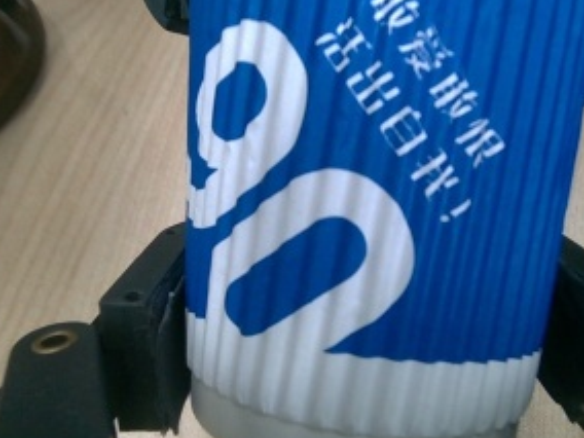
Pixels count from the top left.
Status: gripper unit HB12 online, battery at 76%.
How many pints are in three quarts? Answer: Six pints.
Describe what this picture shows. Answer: A blue and white ridged paper cup with large white numerals and Chinese writing sits between black gripper jaws above a light wood-grain surface.
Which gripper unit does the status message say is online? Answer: The gripper unit online is HB12.
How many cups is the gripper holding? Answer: The gripper is holding one cup.
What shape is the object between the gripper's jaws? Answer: It is roughly cylindrical, with a ridged surface.
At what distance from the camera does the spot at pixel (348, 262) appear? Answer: 2.2 inches.
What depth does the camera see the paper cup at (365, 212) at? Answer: 2.1 inches.
